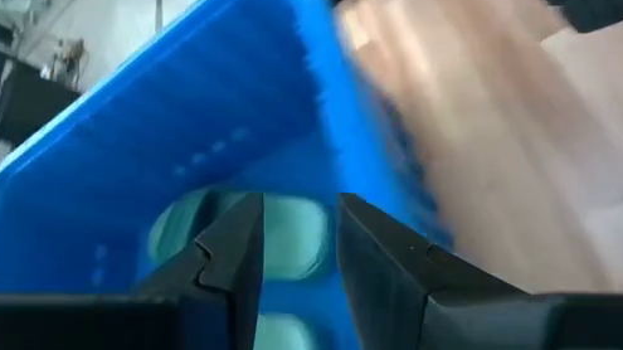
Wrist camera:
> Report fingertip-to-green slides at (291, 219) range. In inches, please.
11.8 inches.
